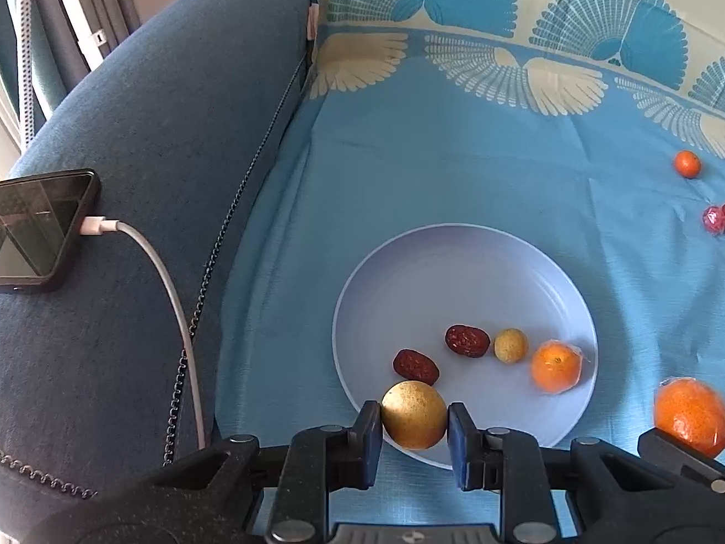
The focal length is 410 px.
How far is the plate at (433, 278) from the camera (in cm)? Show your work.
Physical size ≈ 20.0 cm
Edges: (337, 302), (597, 352)
Size in the image = √((597 - 337)² + (352 - 302)²) = 265 px
Depth = focal length · physical size / size in the image = 410 · 20.0 / 265 = 30.9 cm
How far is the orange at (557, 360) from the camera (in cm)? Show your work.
Physical size ≈ 3.7 cm
Edges: (547, 392), (564, 342)
Size in the image = √((564 - 547)² + (392 - 342)²) = 53 px
Depth = focal length · physical size / size in the image = 410 · 3.7 / 53 = 28.6 cm
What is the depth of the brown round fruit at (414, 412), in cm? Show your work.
Physical size ≈ 2.4 cm
Edges: (414, 380), (414, 449)
Size in the image = 449 - 380 = 69 px
Depth = focal length · physical size / size in the image = 410 · 2.4 / 69 = 14.3 cm
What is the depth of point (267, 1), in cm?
35.1
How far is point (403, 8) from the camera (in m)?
0.45
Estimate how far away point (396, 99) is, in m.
0.46
